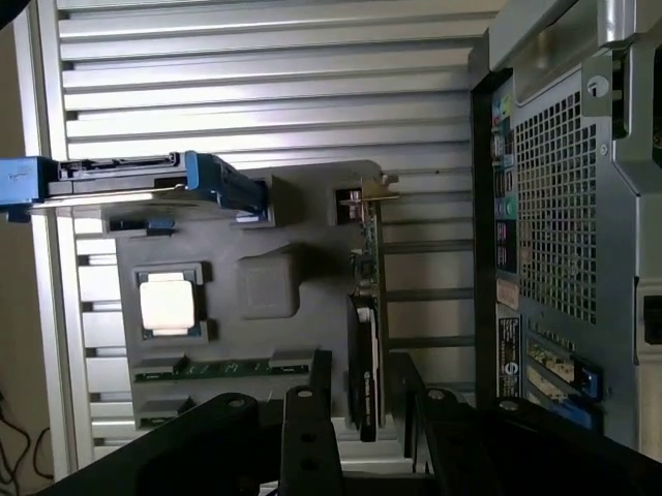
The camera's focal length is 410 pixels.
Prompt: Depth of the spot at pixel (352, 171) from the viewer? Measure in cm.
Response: Around 32.3 cm

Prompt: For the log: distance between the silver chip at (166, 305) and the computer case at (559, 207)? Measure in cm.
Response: Around 27.9 cm

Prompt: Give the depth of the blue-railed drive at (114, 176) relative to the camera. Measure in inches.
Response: Around 7.0 in

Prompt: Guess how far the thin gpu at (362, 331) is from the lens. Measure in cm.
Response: Around 25.4 cm

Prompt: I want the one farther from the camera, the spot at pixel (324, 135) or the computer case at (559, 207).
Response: The spot at pixel (324, 135)

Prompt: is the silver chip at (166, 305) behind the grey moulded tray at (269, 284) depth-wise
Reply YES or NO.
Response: YES

